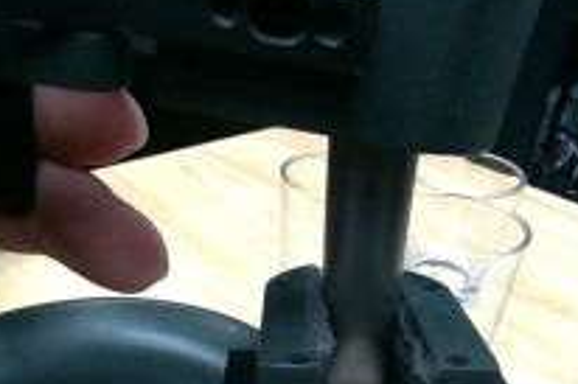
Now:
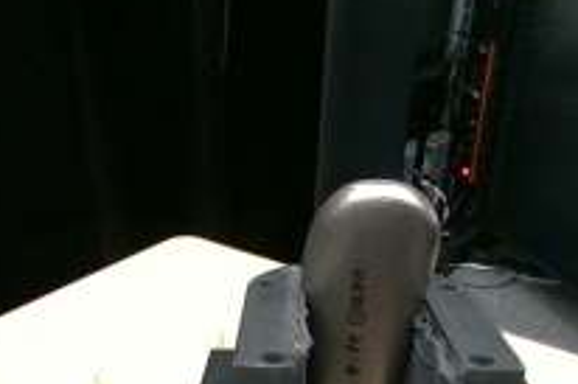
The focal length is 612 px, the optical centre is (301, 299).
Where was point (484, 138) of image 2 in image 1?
out of view
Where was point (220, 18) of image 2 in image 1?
out of view
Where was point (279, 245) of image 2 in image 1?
hidden
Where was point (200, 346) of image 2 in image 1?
hidden
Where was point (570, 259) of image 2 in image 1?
out of view
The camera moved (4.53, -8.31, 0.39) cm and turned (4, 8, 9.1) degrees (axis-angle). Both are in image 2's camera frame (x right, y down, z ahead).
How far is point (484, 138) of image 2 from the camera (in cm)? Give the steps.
In image 1: out of view, so can't triangulate
Depth ≈ 193.1 cm
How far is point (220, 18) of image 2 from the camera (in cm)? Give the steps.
In image 1: out of view, so can't triangulate
Depth ≈ 138.5 cm
